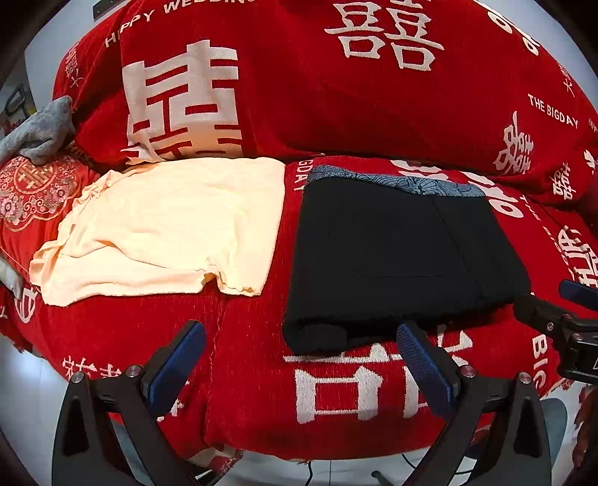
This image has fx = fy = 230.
what is distance of the surface at (106, 286) to the camera
No need to be exact. Reply in plain English.
=> 247 mm, roughly.
Report the depth value at the surface at (332, 275). No need to be exact. Reply in plain English.
=> Around 189 mm.
How far does the camera sit from the surface at (410, 251)? No need to be exact. Reply in plain English.
=> Close to 202 mm.
